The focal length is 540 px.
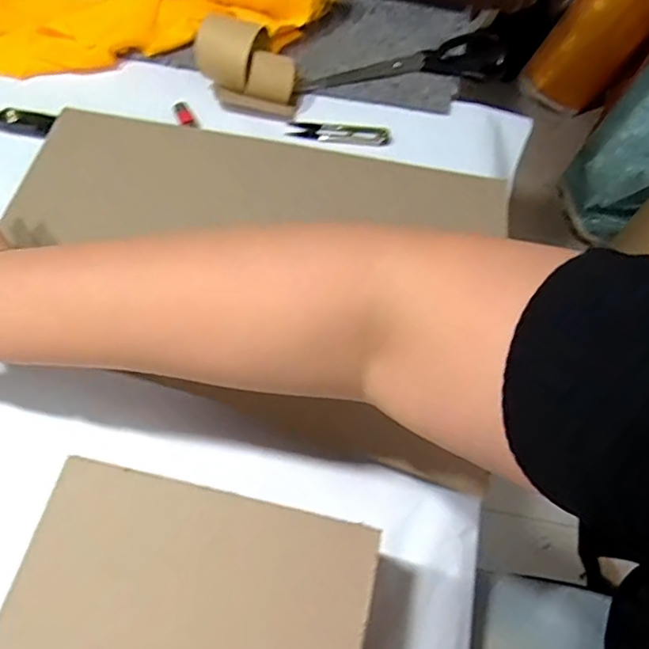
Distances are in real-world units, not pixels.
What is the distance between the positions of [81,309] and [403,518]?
255mm

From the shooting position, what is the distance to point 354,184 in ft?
1.735

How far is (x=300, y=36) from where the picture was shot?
59.6 cm

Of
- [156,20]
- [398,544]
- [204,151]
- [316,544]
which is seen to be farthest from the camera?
[156,20]

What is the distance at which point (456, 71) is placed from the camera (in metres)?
0.579

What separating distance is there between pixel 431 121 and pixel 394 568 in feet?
1.390

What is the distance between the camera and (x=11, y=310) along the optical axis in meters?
0.294

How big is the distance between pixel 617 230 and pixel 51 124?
1213 millimetres

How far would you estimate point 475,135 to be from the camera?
55.8 cm

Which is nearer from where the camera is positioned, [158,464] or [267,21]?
[158,464]

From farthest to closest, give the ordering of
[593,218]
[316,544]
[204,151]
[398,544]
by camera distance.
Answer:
[593,218]
[204,151]
[398,544]
[316,544]

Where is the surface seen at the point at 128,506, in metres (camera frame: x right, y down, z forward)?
(-0.099, 0.093, 0.276)

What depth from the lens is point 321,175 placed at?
53.2 cm

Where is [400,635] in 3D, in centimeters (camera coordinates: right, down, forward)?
(4.9, 19.9, 34.7)

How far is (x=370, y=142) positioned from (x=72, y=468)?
1.310ft

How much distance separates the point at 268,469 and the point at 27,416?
188 mm

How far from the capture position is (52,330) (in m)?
0.291

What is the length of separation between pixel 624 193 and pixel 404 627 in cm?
117.3

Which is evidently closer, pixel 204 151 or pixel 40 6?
pixel 204 151

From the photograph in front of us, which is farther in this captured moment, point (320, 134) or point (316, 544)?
point (320, 134)

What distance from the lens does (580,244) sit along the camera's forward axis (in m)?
1.370

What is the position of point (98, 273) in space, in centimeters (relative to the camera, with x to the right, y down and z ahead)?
(-12.0, -2.7, 28.9)

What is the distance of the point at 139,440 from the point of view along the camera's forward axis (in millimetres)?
402
